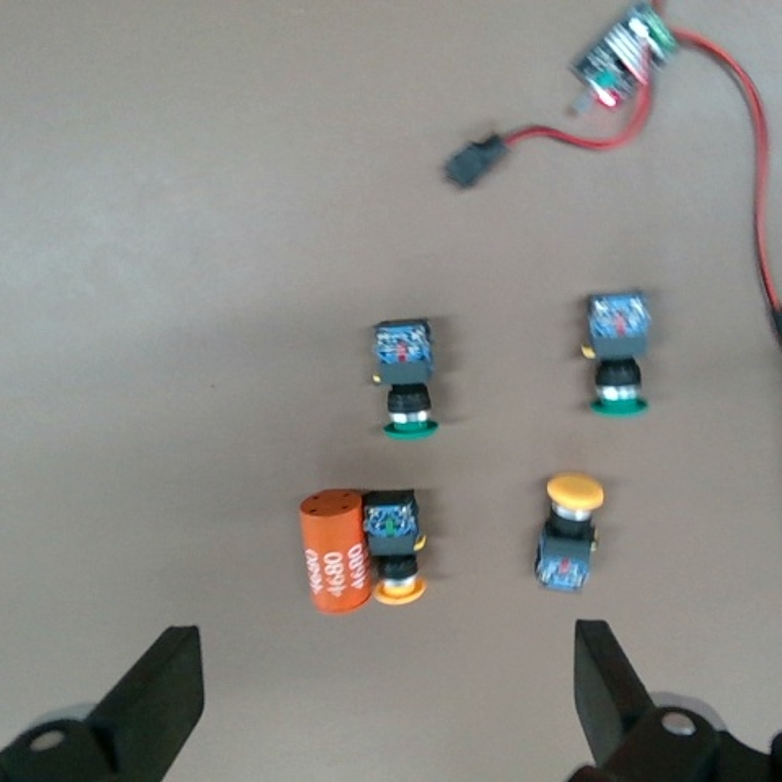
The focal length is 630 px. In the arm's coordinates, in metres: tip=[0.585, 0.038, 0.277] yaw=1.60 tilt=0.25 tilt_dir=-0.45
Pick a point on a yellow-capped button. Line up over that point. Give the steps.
Yellow-capped button: at (574, 489)
Going straight down, the gripper lands at: (465, 361)
Offset right in the picture ≈ 0.075 m
Offset up in the picture ≈ -0.083 m
Picture right, in the arm's axes = (cos(yaw), sin(yaw)) = (cos(1.60), sin(1.60)) = (-0.029, 1.000)
Picture up, in the arm's axes = (-sin(yaw), cos(yaw)) = (-1.000, -0.029)
Move = offset right · picture right + offset up · picture up = 0.075 · (-0.029, 1.000) + (-0.083) · (-1.000, -0.029) = (0.081, 0.077) m
New position = tip + move = (0.585, 0.038) + (0.081, 0.077) = (0.666, 0.115) m
Length of the move = √(0.081² + 0.077²) = 0.112 m
Lined up already (within 0.02 m)? 0.112 ≥ 0.02, so no
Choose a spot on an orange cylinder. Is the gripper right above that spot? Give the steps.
Orange cylinder: at (331, 514)
Going straight down, the gripper lands at: (465, 361)
Offset right in the picture ≈ -0.091 m
Offset up in the picture ≈ -0.101 m
Picture right, in the arm's axes = (cos(yaw), sin(yaw)) = (cos(1.60), sin(1.60)) = (-0.029, 1.000)
Picture up, in the arm's axes = (-sin(yaw), cos(yaw)) = (-1.000, -0.029)
Move = offset right · picture right + offset up · picture up = -0.091 · (-0.029, 1.000) + (-0.101) · (-1.000, -0.029) = (0.104, -0.088) m
New position = tip + move = (0.585, 0.038) + (0.104, -0.088) = (0.689, -0.050) m
Length of the move = √(0.104² + (-0.088)²) = 0.136 m
Lined up (within 0.02 m)? 0.136 ≥ 0.02, so no
